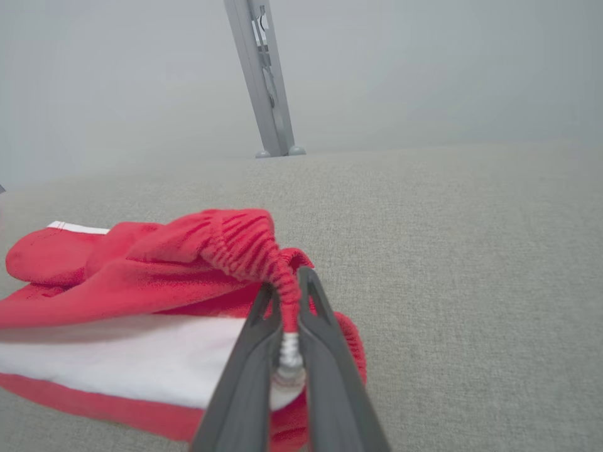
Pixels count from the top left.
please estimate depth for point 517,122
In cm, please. Approx. 58.9 cm.
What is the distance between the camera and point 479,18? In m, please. Approx. 0.504 m.
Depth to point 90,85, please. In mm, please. Approx. 687 mm.
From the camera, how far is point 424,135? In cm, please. Approx. 64.2 cm.
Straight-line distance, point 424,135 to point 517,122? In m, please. Approx. 0.160 m.
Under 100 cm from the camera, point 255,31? Yes.
